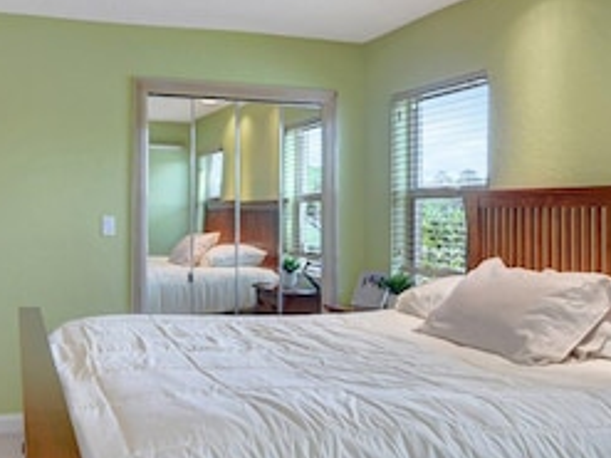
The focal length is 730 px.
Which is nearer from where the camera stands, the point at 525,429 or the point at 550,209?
the point at 525,429

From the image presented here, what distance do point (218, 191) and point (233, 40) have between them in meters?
1.00

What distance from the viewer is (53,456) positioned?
1432mm

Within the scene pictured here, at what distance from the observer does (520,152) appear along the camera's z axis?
374cm

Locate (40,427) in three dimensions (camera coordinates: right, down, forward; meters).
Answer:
(-0.60, 0.44, 1.61)

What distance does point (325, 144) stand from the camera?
5049 millimetres

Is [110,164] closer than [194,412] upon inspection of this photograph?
No

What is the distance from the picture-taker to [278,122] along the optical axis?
4951 millimetres

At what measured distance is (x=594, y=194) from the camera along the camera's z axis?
317 cm

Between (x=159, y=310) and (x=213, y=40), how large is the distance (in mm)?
1779

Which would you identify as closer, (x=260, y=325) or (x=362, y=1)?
(x=260, y=325)

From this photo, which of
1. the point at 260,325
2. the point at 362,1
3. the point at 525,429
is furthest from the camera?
the point at 362,1

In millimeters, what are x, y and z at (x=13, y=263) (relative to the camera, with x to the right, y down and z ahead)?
(-1772, 206, 4238)

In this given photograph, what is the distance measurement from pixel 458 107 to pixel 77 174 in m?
2.29

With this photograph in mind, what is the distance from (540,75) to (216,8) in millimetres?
1804

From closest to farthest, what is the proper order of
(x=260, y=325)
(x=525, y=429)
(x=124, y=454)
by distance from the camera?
(x=124, y=454) → (x=525, y=429) → (x=260, y=325)

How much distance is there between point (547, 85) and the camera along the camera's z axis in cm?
355

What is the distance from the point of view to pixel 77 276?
4.40 m

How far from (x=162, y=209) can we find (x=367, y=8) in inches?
69.1

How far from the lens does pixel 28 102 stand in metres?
4.23

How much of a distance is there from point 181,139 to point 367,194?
1346 millimetres

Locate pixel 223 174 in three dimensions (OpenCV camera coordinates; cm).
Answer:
(-56, -37, 478)

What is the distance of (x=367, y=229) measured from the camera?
16.9 feet
